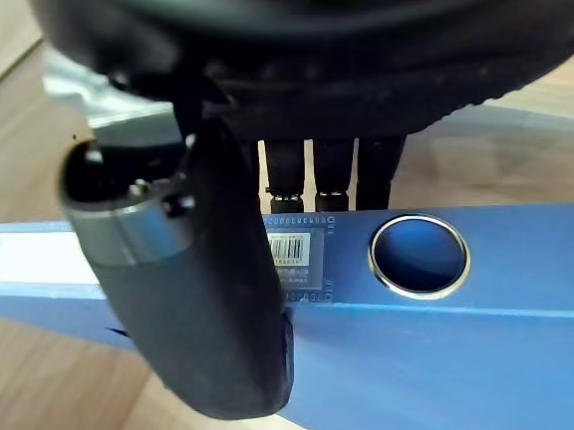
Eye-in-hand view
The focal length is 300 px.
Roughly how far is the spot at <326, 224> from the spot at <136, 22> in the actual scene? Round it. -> 7 cm
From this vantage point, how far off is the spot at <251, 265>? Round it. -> 6 cm
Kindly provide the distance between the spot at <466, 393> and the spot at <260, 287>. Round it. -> 10 cm
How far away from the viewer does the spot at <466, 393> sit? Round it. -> 11 cm
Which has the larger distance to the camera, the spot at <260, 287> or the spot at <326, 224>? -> the spot at <326, 224>
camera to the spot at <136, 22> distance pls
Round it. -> 4 cm
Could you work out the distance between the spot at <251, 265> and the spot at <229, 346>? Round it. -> 2 cm
